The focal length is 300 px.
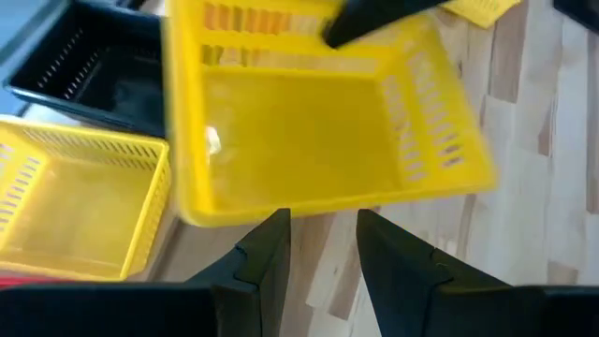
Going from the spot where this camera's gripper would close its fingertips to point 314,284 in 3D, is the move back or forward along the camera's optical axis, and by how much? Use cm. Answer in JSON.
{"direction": "forward", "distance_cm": 19.1}

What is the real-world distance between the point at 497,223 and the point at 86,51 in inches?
18.74

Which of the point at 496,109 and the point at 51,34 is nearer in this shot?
the point at 51,34

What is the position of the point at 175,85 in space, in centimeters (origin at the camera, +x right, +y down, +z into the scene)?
(-6.6, -4.5, 15.8)

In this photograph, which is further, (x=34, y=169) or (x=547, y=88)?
(x=547, y=88)

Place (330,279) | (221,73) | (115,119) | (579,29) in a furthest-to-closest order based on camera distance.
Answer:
(579,29)
(330,279)
(115,119)
(221,73)

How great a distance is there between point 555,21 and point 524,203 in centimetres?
31.3

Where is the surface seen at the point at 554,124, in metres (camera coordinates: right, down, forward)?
(0.322, -0.061, 0.381)

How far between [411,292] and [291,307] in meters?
0.25

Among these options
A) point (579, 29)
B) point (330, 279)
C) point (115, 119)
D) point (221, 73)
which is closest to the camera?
point (221, 73)

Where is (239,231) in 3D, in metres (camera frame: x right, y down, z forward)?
(-0.065, 0.063, 0.318)

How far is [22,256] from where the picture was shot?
270 mm

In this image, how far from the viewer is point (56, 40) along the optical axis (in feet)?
0.93

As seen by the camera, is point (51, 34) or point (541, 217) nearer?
point (51, 34)

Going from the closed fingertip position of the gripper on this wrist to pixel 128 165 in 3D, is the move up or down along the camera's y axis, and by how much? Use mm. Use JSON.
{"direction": "up", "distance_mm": 26}

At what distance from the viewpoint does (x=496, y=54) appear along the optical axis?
422 millimetres

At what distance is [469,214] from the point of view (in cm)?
33.2

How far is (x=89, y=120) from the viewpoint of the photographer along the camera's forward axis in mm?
306

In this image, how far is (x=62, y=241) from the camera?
11.08 inches

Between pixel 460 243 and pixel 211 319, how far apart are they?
0.34 metres

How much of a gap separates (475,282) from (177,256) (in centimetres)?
30.1

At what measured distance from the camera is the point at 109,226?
0.953 ft

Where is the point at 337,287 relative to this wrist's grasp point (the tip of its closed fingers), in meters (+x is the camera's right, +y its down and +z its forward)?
(0.025, 0.096, 0.191)

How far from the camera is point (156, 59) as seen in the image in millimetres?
333

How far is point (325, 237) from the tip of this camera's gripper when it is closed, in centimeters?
21.5

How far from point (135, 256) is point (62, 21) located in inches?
9.38

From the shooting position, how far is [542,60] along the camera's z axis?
0.42 metres
